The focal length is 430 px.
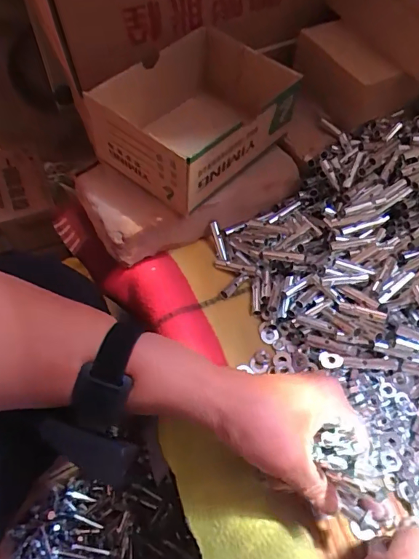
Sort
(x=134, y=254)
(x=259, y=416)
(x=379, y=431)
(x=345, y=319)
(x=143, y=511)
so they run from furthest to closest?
(x=143, y=511) → (x=134, y=254) → (x=345, y=319) → (x=379, y=431) → (x=259, y=416)

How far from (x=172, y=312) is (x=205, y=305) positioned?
3.5 centimetres

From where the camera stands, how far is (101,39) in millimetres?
537

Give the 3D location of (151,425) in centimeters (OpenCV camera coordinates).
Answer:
(-7.4, 18.8, 55.5)

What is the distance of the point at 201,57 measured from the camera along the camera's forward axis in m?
0.486

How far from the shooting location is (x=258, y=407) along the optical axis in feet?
0.915

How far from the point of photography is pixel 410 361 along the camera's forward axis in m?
0.367

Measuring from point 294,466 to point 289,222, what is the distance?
277mm

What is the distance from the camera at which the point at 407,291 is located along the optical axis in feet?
1.319

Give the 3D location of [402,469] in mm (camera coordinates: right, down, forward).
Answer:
(151, 148, 337)

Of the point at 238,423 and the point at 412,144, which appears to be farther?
the point at 412,144

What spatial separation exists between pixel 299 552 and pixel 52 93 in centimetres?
91.8

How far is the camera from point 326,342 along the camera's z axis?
15.36 inches

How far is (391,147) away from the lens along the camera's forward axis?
453mm

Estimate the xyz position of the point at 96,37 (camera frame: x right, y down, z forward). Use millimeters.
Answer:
(-143, -305, 543)

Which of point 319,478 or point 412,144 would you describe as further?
point 412,144

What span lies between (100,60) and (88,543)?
0.644 metres

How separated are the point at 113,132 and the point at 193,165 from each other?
9.9 cm

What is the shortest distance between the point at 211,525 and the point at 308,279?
23.1 centimetres

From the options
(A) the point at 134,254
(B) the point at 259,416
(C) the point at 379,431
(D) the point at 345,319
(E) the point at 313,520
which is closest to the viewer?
(B) the point at 259,416

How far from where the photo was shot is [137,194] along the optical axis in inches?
17.37

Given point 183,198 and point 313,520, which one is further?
point 183,198

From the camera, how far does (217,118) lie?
530 millimetres
